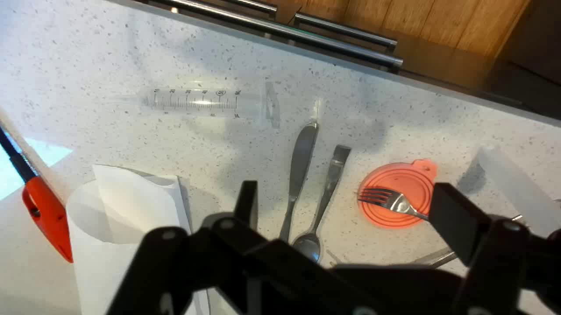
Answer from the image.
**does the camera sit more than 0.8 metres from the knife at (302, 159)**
No

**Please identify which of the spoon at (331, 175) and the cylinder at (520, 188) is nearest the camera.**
The cylinder

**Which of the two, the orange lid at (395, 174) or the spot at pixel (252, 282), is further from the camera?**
The orange lid at (395, 174)

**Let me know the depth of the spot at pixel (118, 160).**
~41.9 centimetres

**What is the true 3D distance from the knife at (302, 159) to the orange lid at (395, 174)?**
~10.9 centimetres

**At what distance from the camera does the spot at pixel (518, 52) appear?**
~104.5 centimetres

